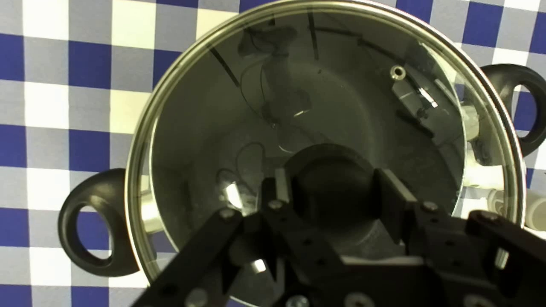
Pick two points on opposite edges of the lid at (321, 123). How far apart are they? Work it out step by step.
True span ≈ 23.7 cm
Opposite edges: (130, 153), (497, 97)
Span in the image = √((497 - 130)² + (153 - 97)²) = 371 px
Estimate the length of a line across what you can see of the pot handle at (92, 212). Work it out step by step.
True span ≈ 7.5 cm
Opposite edges: (88, 178), (101, 275)
Span in the image = √((101 - 88)² + (275 - 178)²) = 98 px
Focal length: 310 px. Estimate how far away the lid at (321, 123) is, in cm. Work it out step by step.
Distance from the camera = focal length × true span / span in the image = 310 × 23.7 / 371 = 19.8 cm
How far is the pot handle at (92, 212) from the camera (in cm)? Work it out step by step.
Distance from the camera = focal length × true span / span in the image = 310 × 7.5 / 98 = 23.7 cm
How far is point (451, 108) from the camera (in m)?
0.205
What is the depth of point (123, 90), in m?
0.318
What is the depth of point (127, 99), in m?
0.320
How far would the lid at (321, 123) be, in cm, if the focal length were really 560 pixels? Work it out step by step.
Distance from the camera = focal length × true span / span in the image = 560 × 23.7 / 371 = 35.8 cm
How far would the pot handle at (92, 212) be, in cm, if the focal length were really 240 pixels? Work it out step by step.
Distance from the camera = focal length × true span / span in the image = 240 × 7.5 / 98 = 18.4 cm
